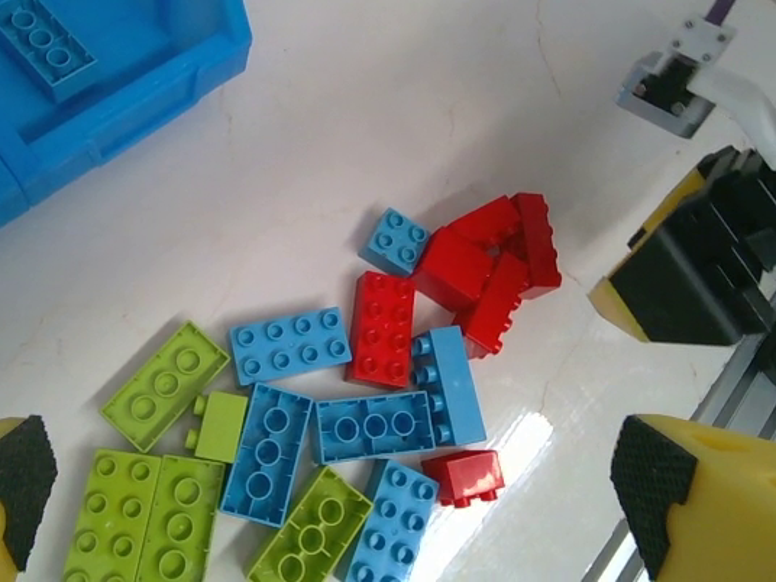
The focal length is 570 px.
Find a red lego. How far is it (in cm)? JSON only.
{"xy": [384, 298], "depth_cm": 33.2}
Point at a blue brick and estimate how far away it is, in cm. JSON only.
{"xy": [258, 487], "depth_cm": 28.1}
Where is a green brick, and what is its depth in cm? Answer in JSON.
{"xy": [146, 407], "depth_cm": 29.2}
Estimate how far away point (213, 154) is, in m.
0.361
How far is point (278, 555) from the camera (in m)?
0.274
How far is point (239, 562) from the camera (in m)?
0.283
